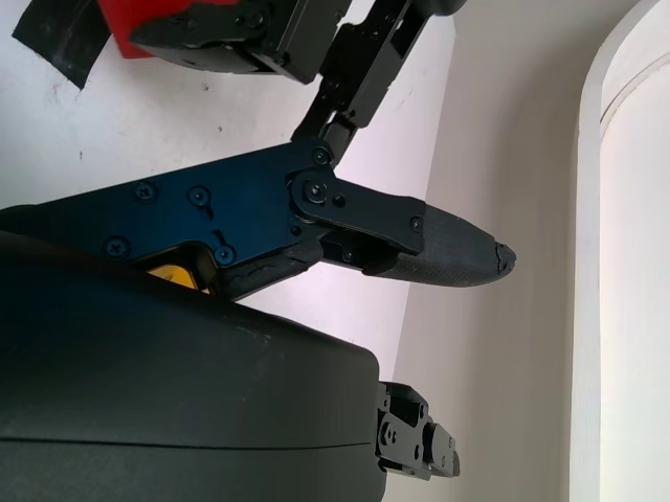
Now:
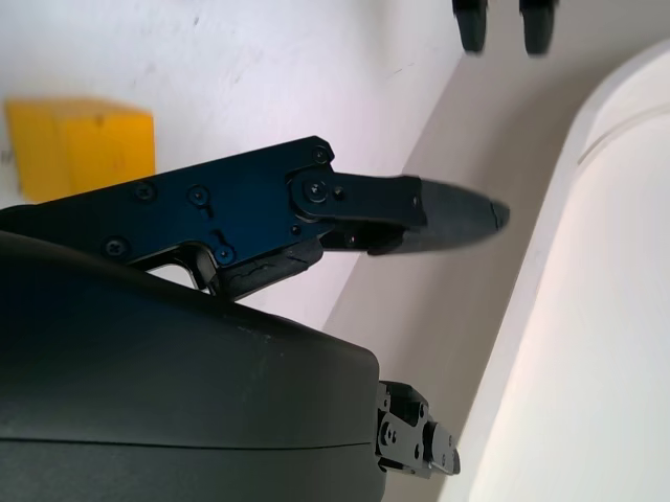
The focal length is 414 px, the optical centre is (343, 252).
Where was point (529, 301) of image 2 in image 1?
[594, 295]
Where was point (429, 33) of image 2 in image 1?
[418, 59]
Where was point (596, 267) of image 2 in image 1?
[647, 238]
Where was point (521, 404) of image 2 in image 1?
[615, 402]
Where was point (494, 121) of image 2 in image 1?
[498, 121]
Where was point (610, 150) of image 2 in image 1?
[622, 116]
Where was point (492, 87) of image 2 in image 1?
[486, 89]
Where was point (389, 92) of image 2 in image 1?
[398, 127]
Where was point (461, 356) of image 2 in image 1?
[534, 366]
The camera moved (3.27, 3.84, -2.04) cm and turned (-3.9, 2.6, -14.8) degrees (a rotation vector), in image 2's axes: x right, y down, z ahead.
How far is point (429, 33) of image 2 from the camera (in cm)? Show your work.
Match in image 1: (418, 59)
Lens distortion: small
Corrected for the turn = (418, 59) rotated by (3.9, -2.6, 14.8) degrees = (452, 50)
Parallax in x = 452 - 429 = 23 px
Pixels from centre = 452 - 343 = 109 px
Depth = (focal length * move right - pixels from centre * move ahead) / parallax = (414 * 3.27 - 109 * (-2.04)) / 23 = (1353.78 - (-222.36)) / 23 = 1576.14 / 23 = 68.5 cm
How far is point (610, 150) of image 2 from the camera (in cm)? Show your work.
Match in image 1: (622, 116)
Lens distortion: small
Corrected for the turn = (622, 116) rotated by (3.9, -2.6, 14.8) degrees = (629, 162)
Parallax in x = 629 - 610 = 19 px
Pixels from centre = 629 - 343 = 286 px
Depth = (focal length * move right - pixels from centre * move ahead) / parallax = (414 * 3.27 - 286 * (-2.04)) / 19 = (1353.78 - (-583.44)) / 19 = 1937.22 / 19 = 102.0 cm
